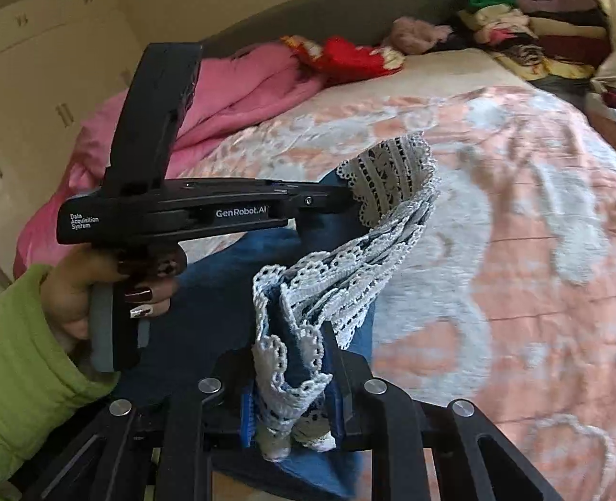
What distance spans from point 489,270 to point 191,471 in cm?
23.4

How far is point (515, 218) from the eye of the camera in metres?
0.222

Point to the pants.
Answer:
[208, 297]

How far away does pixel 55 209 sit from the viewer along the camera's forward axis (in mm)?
571

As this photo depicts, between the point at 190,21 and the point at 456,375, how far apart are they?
9.803 ft

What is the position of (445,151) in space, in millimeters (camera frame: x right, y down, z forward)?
(194, -138, 363)

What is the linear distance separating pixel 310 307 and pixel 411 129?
0.437 meters

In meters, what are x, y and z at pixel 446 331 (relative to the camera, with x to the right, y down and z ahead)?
(0.097, 0.056, 0.183)

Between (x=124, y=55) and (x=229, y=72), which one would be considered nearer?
(x=229, y=72)

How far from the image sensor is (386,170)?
0.184 metres

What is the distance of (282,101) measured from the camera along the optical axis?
2.937 ft

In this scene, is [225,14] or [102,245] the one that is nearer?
[102,245]

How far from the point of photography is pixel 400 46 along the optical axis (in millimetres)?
1290

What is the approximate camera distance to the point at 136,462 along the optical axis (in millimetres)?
52

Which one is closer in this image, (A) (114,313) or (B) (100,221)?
(B) (100,221)

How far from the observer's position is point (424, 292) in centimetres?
21.2

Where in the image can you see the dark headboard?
(342, 5)

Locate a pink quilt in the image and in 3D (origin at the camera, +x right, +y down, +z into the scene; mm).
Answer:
(242, 91), at (-203, -510, 825)

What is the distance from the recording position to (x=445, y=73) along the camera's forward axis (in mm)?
771

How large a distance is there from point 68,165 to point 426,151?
1138mm
